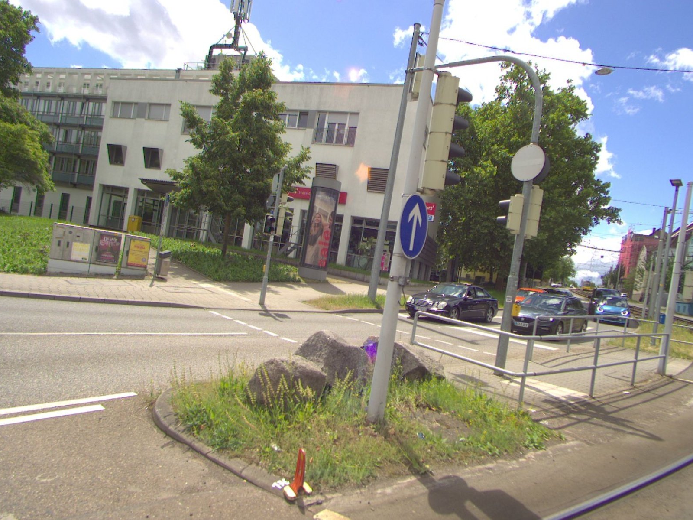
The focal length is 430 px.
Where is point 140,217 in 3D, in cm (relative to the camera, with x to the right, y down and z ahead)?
(-1615, -321, 3374)

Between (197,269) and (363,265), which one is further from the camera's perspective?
(363,265)

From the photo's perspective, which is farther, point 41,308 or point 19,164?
point 19,164

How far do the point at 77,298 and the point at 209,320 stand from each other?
3.31m

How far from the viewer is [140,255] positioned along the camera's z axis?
14821 mm

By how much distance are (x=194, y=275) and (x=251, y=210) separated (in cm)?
464

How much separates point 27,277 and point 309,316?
26.6 feet

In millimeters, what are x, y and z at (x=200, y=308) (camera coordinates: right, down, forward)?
(-3923, 1256, 11484)

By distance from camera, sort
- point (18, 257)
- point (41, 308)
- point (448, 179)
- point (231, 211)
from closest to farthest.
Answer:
1. point (448, 179)
2. point (41, 308)
3. point (18, 257)
4. point (231, 211)

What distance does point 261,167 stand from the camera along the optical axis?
1985 cm

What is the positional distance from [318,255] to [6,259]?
11787 mm

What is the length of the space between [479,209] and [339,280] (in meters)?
17.9

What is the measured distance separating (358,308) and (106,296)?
786 centimetres

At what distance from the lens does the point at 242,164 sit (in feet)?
71.6

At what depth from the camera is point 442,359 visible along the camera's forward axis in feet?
27.0

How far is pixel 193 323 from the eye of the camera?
9.01m

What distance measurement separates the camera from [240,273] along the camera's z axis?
1825 cm

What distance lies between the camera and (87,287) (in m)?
11.7

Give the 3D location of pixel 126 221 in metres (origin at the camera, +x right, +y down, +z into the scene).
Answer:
(-17.84, -3.00, 34.95)

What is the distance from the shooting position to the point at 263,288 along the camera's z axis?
16.5 m

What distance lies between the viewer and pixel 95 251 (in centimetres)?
1411

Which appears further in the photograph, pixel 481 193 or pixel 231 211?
pixel 481 193

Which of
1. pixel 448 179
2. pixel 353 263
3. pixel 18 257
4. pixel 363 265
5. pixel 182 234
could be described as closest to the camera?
pixel 448 179
